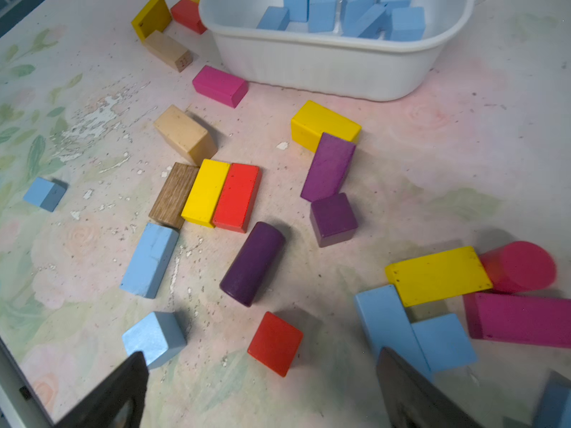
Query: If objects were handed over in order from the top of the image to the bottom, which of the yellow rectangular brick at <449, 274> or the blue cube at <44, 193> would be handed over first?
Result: The blue cube.
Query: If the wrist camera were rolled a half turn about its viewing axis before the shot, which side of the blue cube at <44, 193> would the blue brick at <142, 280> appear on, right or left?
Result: Left.
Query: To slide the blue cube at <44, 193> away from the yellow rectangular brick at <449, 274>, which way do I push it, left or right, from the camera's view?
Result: Left.
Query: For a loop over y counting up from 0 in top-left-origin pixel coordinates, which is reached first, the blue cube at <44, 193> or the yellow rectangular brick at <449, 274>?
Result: The blue cube.
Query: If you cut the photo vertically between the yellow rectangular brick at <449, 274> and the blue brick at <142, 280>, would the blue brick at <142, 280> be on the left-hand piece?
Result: Yes.
